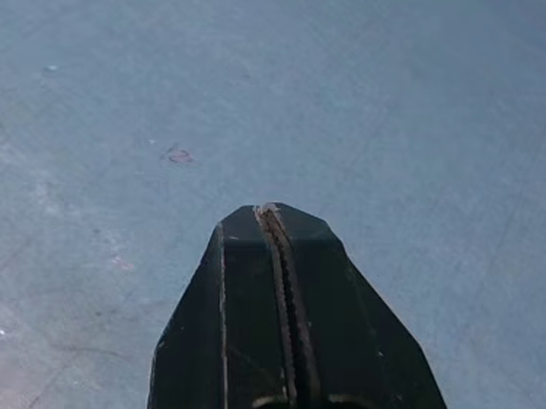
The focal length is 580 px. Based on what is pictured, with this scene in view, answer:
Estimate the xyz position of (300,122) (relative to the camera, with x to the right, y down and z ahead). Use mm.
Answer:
(12, -37, 258)

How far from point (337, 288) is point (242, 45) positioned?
214 mm

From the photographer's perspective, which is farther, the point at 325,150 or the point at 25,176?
the point at 325,150

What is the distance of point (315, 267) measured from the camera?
7.7cm

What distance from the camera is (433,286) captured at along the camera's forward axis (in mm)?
238

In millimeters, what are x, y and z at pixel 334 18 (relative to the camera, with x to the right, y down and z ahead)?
(32, -97, 299)

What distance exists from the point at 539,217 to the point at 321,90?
0.371ft

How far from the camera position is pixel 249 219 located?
0.089 metres

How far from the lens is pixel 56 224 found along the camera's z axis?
0.647 ft

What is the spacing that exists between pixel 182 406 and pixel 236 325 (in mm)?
11

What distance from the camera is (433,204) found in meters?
0.259

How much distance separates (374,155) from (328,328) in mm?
199

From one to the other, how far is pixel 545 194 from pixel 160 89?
18.4cm

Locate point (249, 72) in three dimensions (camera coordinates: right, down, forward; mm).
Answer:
(-11, -61, 263)

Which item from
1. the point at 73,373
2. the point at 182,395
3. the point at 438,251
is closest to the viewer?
the point at 182,395

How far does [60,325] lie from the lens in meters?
0.182

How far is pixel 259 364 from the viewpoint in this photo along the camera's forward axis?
0.065m

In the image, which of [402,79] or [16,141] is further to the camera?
[402,79]

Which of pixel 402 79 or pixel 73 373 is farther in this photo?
pixel 402 79

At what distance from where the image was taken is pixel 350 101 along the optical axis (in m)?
0.274

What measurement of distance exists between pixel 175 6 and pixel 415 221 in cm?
14.8

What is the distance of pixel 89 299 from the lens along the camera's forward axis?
0.620ft

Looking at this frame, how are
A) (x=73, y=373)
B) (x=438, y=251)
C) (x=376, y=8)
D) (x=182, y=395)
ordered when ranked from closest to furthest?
(x=182, y=395)
(x=73, y=373)
(x=438, y=251)
(x=376, y=8)
